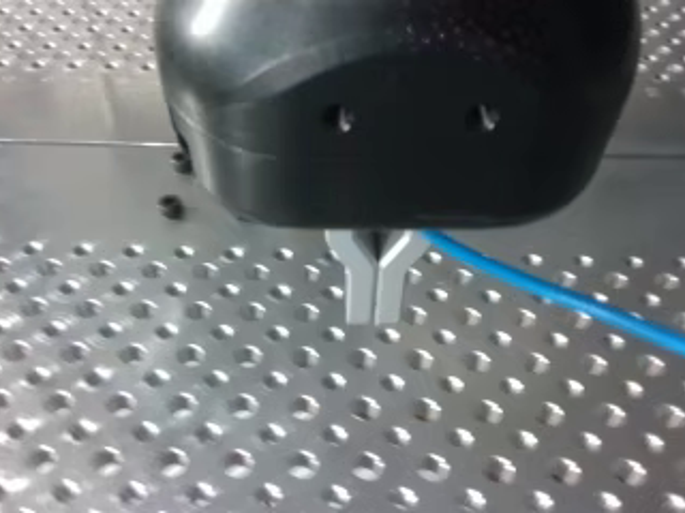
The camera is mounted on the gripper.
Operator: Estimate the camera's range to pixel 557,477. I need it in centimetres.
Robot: Around 19.9 centimetres.
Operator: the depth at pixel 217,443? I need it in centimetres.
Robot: Around 20.2 centimetres.
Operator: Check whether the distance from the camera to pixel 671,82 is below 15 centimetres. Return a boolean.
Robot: False
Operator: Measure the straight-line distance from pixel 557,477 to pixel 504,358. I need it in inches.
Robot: Around 1.8 inches.
